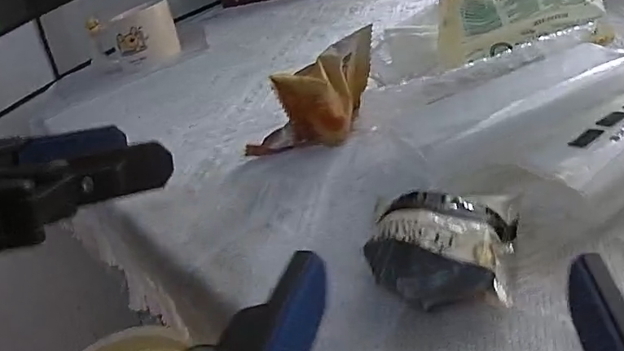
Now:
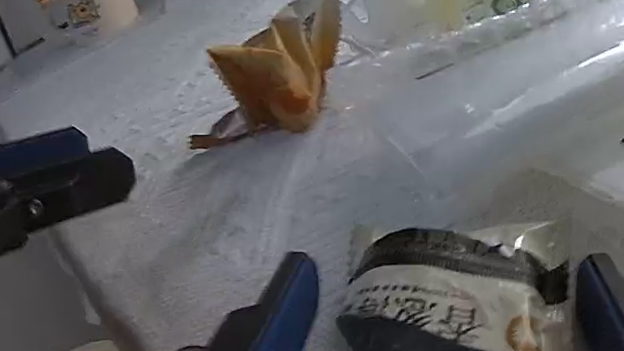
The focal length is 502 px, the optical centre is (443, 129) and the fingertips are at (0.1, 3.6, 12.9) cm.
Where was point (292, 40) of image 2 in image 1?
[333, 73]
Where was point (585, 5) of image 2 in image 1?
[557, 50]
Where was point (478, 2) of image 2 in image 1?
[478, 49]
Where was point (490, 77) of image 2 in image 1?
[481, 103]
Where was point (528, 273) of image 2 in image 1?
[489, 219]
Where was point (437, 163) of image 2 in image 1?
[436, 155]
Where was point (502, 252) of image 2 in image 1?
[475, 208]
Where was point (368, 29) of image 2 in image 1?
[391, 69]
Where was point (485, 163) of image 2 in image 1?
[468, 153]
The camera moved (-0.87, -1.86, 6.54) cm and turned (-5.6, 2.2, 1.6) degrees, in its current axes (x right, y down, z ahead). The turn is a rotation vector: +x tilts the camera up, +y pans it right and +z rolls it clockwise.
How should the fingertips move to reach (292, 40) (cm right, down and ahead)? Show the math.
Match in image 1: (333, 73)
Lens distortion: too large to triangulate
Estimated depth ~ 20.7 cm
Right of the camera ~ -6.5 cm
Down from the camera ~ -3.9 cm
Offset = (right, down, depth) - fingertips = (-6.5, -3.9, 20.7) - (0.1, 3.6, 12.9) = (-6.6, -7.5, 7.8) cm
Is that point where the fingertips would close? no
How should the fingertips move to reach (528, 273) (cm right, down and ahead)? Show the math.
Match in image 1: (489, 219)
Lens distortion: small
Corrected for the turn = (489, 219) rotated by (5.6, -2.2, -1.6) degrees = (471, 168)
Disparity in y = 168 - 273 = -105 px
Pixels from centre = 168 - 129 = 39 px
Depth = (focal length * move down - pixels from centre * move ahead) / disparity = (502 * (-1.86) - 39 * 6.54) / (-105) = (-933.72 - 255.06) / (-105) = -1188.78 / (-105) = 11.3 cm
Right of the camera ~ 2.0 cm
Down from the camera ~ 3.4 cm
Offset = (right, down, depth) - fingertips = (2.0, 3.4, 11.3) - (0.1, 3.6, 12.9) = (1.9, -0.2, -1.6) cm
Is that point where the fingertips would close? yes
